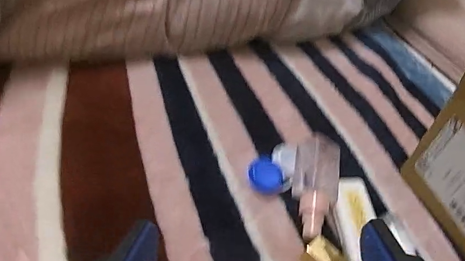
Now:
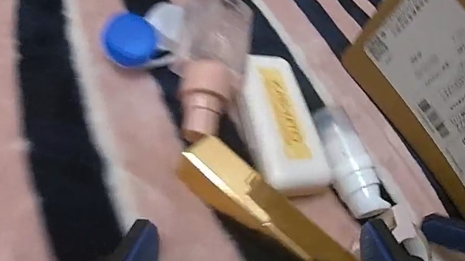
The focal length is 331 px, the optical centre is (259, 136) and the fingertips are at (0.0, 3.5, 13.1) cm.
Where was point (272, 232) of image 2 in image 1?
out of view
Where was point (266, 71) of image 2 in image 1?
[350, 189]
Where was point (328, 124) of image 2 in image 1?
[388, 224]
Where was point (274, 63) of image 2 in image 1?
[354, 182]
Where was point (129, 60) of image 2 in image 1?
[266, 189]
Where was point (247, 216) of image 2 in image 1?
out of view
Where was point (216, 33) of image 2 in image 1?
[320, 170]
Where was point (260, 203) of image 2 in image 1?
out of view
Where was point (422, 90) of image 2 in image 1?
[452, 194]
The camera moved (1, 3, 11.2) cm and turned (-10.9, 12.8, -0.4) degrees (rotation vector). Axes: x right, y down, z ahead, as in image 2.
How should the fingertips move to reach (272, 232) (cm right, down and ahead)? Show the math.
Same point in image 1: out of view, so can't triangulate
Depth: about 12.7 cm
Right of the camera = (x - centre x) * depth / focal length = (272 - 259) * 12.7 / 331 = 0.5 cm
Down from the camera = (y - centre y) * depth / focal length = (232 - 136) * 12.7 / 331 = 3.7 cm
From the fingertips = (right, down, depth) - fingertips = (0.5, 3.7, 12.7) - (0.0, 3.5, 13.1) = (0.5, 0.2, -0.4) cm
Between the fingers? yes
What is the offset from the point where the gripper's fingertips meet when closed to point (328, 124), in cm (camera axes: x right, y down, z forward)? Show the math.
Same point in image 1: (388, 224)
Lens distortion: too large to triangulate
Depth: about 17.3 cm
Right of the camera = (x - centre x) * depth / focal length = (328 - 259) * 17.3 / 331 = 3.6 cm
Down from the camera = (y - centre y) * depth / focal length = (124 - 136) * 17.3 / 331 = -0.6 cm
From the fingertips = (right, down, depth) - fingertips = (3.6, -0.6, 17.3) - (0.0, 3.5, 13.1) = (3.6, -4.1, 4.2) cm
Between the fingers? no
